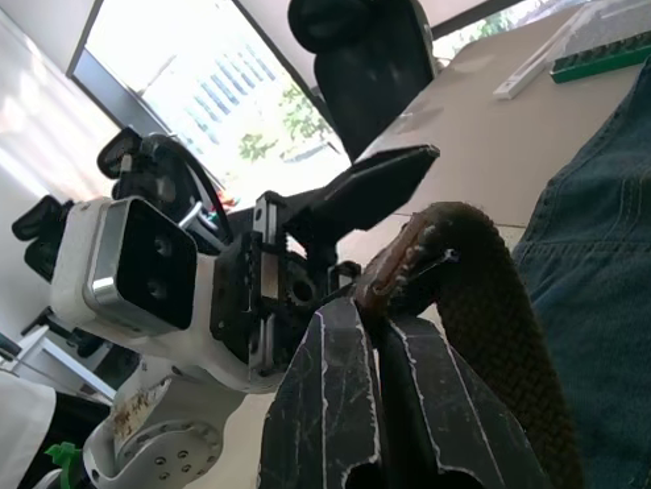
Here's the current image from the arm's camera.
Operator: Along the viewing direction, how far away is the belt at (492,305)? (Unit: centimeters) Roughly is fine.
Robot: approx. 12 cm
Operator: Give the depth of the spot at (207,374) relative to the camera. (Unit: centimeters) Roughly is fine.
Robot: approx. 24 cm
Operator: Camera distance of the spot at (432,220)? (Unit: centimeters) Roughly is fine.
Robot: approx. 11 cm
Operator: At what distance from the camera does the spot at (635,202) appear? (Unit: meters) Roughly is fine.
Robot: approx. 0.34 m
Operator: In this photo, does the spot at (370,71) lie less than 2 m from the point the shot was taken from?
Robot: yes
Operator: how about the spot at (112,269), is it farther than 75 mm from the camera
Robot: yes
